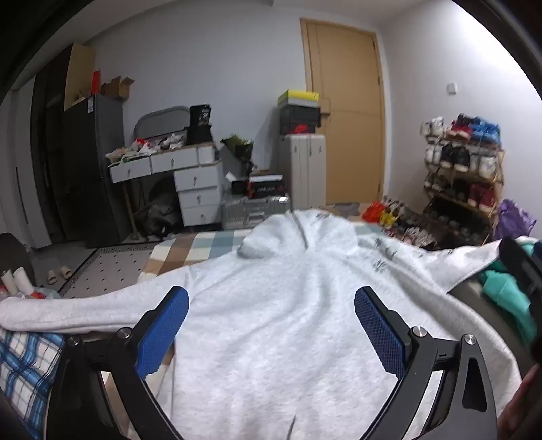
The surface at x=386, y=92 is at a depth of 1.71 meters.
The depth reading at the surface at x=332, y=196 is 2.07 meters.
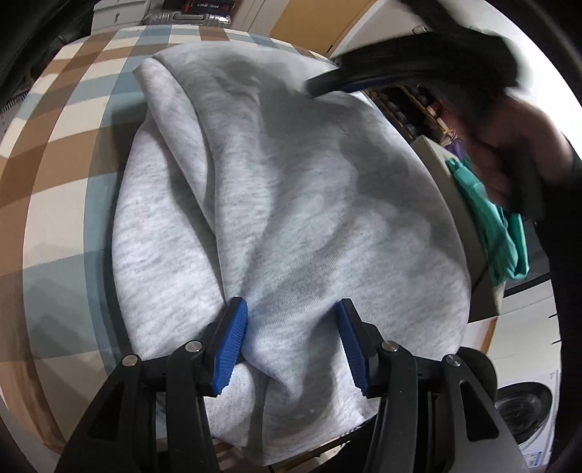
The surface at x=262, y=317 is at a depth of 0.12 meters.
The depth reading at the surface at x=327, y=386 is 0.10 meters.
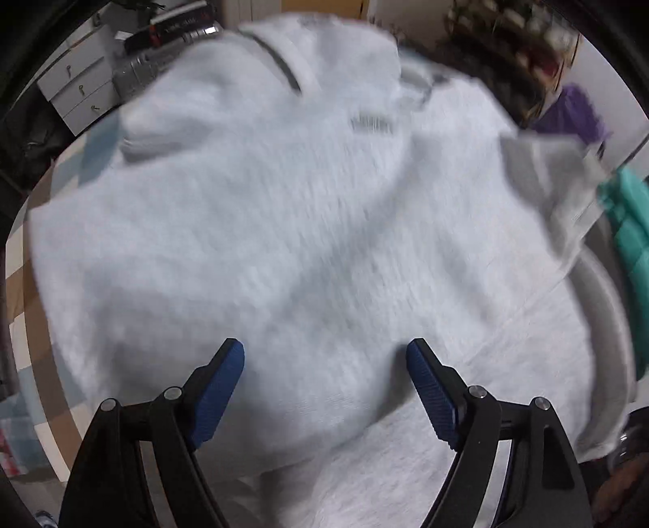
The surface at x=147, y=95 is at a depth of 0.09 meters.
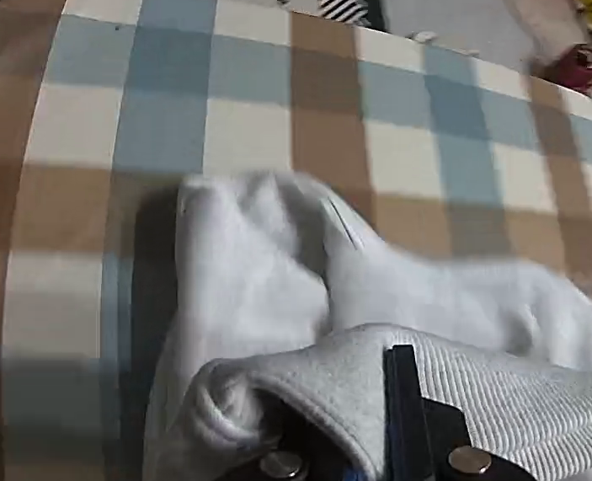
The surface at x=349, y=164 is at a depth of 0.31 meters.
